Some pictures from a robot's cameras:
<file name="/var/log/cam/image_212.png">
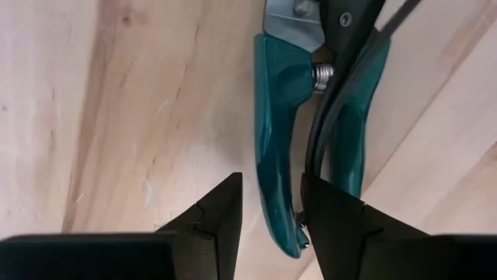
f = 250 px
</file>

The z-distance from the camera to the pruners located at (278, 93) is 9.0 centimetres.
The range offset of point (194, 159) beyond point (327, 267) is 3.6 centimetres.
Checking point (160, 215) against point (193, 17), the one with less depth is point (193, 17).
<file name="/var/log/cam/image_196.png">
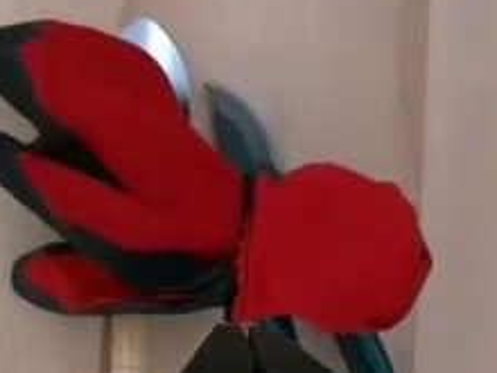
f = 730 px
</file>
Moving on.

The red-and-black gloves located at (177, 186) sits 24.3 centimetres from the camera.
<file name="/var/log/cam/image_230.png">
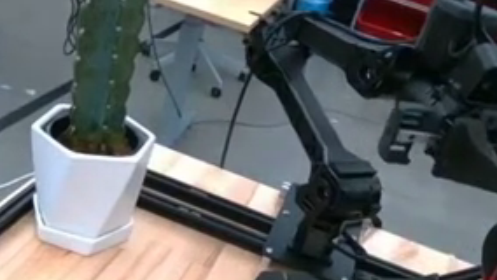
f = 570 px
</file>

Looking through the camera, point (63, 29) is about 365.9 centimetres away.
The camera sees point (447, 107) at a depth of 52.9 centimetres.
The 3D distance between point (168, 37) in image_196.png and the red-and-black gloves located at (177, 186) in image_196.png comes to 9.3 centimetres.
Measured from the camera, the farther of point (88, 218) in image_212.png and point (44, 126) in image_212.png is point (88, 218) in image_212.png.
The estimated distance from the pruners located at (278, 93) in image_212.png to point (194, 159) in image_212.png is 5.1 centimetres.
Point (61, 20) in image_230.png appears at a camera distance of 379.7 centimetres.
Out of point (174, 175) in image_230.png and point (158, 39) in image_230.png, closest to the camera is point (174, 175) in image_230.png.
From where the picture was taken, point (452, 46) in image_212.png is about 10.3 centimetres away.
